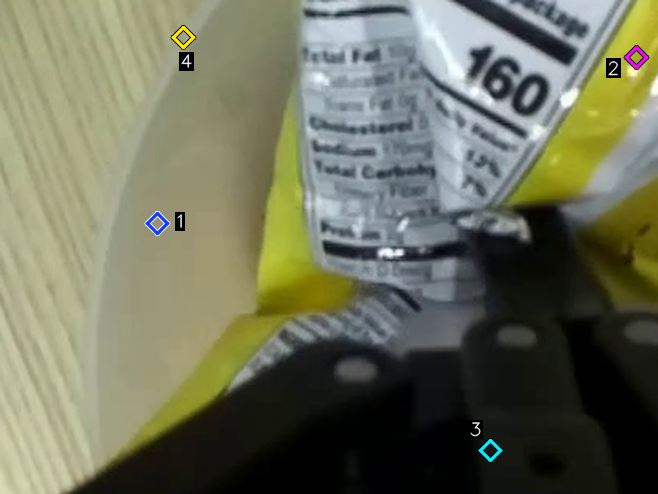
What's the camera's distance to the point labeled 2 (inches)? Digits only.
5.9
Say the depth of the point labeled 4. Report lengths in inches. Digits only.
6.6
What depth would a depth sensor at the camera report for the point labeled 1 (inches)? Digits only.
7.3
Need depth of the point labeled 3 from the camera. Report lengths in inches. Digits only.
3.9
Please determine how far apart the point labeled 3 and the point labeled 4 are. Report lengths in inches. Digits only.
3.6
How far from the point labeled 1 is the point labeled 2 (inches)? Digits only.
3.1
